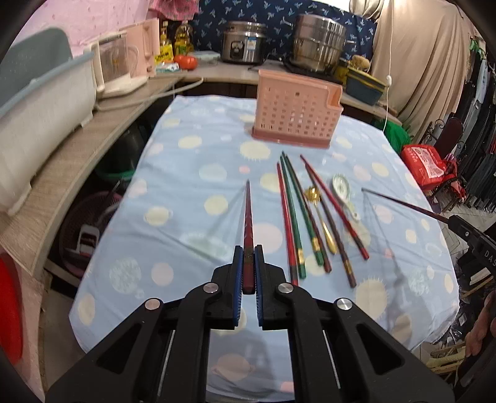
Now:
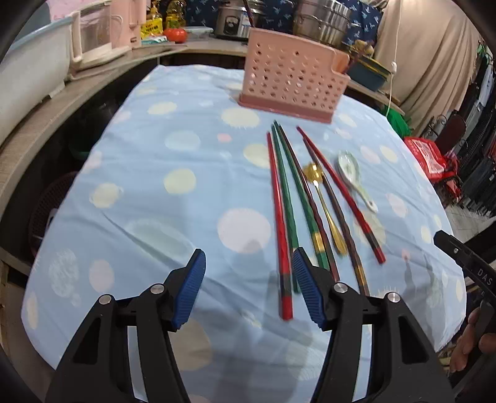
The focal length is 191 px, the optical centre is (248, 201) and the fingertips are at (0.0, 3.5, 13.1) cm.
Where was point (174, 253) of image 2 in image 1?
[218, 255]
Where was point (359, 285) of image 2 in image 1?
[347, 274]
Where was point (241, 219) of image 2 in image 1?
[261, 230]
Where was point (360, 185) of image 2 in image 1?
[349, 201]
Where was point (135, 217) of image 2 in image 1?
[186, 231]
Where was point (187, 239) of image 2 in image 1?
[225, 245]
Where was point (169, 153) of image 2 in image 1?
[203, 183]
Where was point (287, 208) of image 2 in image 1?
[293, 221]
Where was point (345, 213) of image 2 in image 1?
[337, 223]
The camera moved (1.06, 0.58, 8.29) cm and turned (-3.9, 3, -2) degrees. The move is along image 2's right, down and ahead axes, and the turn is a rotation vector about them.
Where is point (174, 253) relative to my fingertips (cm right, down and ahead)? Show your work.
Match in image 1: (218, 255)
Lens distortion: too large to triangulate
Depth ≈ 14.8 cm
Right of the camera ≈ -6.2 cm
Down from the camera ≈ 4.4 cm
Offset = (right, down, depth) - fingertips = (-6.2, 4.4, 14.8) - (0.0, 3.5, 13.1) = (-6.2, 0.9, 1.7) cm
Between the fingers? no
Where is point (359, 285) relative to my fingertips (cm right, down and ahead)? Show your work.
Match in image 1: (347, 274)
Lens distortion: too large to triangulate
Depth ≈ 15.2 cm
Right of the camera ≈ 11.0 cm
Down from the camera ≈ 8.4 cm
Offset = (right, down, depth) - fingertips = (11.0, 8.4, 15.2) - (0.0, 3.5, 13.1) = (11.0, 4.9, 2.1) cm
Between the fingers? no
